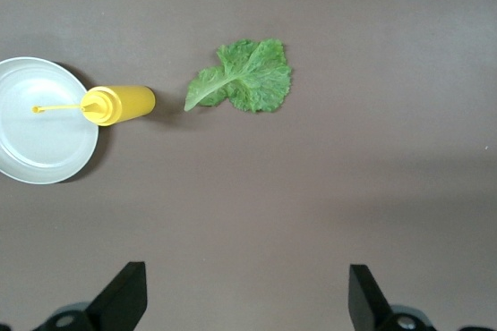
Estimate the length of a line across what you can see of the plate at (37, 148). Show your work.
Actual size: about 19.5 cm
Edge pixels: (41, 59), (41, 183)
Size in pixels = 183 - 59 = 124 px
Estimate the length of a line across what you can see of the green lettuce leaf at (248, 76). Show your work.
Actual size: about 14.2 cm
Edge pixels: (197, 76), (290, 76)
Size in pixels = 290 - 197 = 93 px
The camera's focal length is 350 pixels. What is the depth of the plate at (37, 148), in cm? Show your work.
Depth = focal length * actual size / size in pixels = 350 * 19.5 / 124 = 55.0 cm
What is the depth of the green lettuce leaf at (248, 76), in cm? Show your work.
Depth = focal length * actual size / size in pixels = 350 * 14.2 / 93 = 53.4 cm
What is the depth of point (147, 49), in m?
0.539
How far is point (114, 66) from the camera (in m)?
0.543
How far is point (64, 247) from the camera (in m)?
0.592
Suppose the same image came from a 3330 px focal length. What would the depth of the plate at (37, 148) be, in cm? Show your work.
Depth = focal length * actual size / size in pixels = 3330 * 19.5 / 124 = 523.7 cm
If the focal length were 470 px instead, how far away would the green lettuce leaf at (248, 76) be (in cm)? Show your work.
Depth = focal length * actual size / size in pixels = 470 * 14.2 / 93 = 71.8 cm
